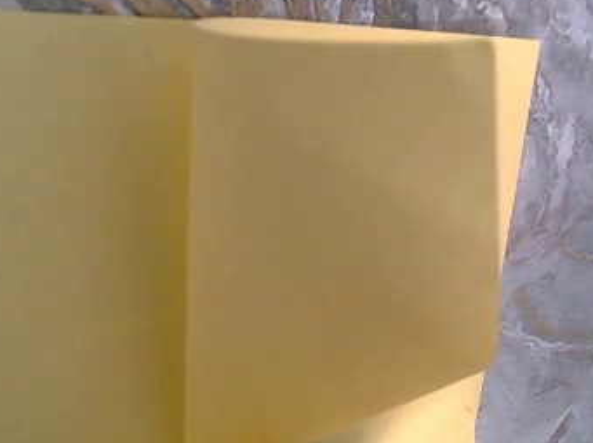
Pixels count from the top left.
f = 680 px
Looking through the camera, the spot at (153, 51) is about 6.3 cm away.
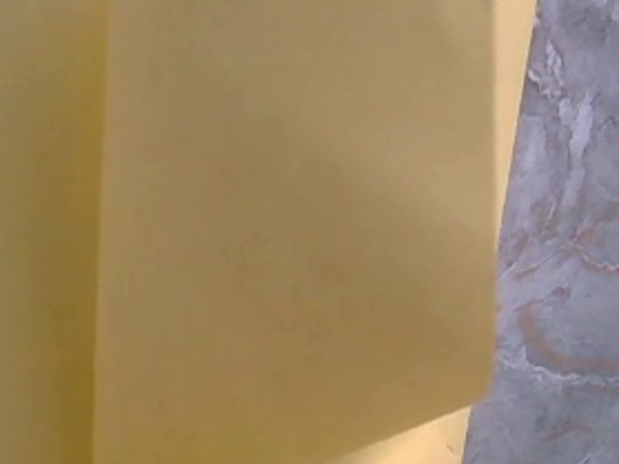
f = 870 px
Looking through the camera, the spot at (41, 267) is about 6.7 cm away.
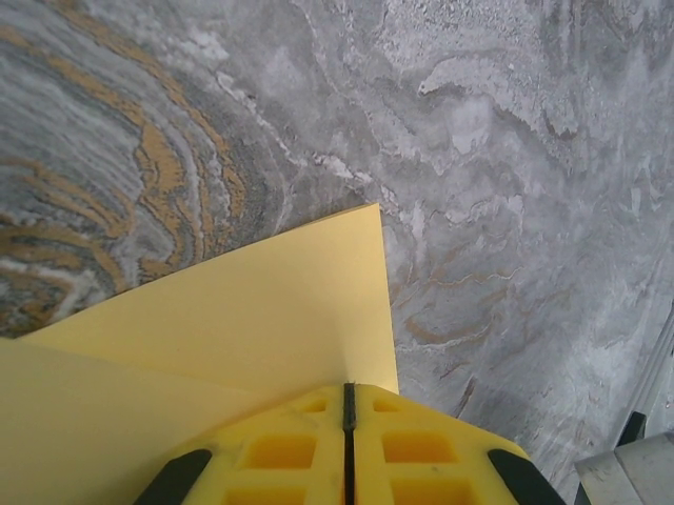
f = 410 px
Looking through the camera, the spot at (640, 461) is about 8.5 cm away.
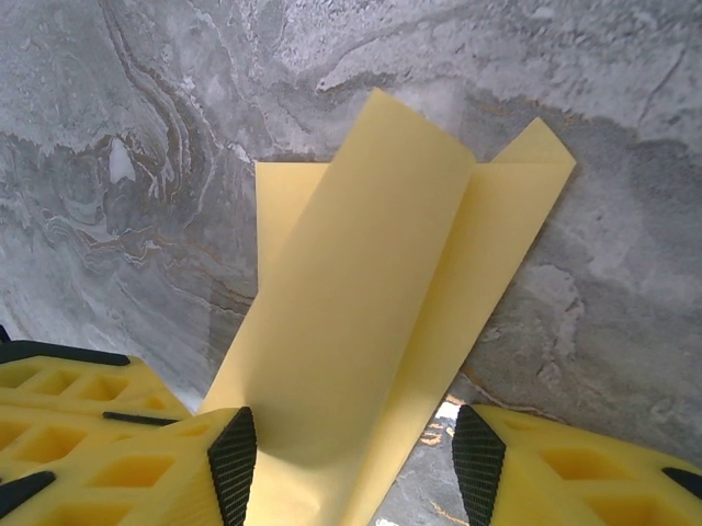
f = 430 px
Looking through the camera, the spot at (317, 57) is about 10.3 cm away.
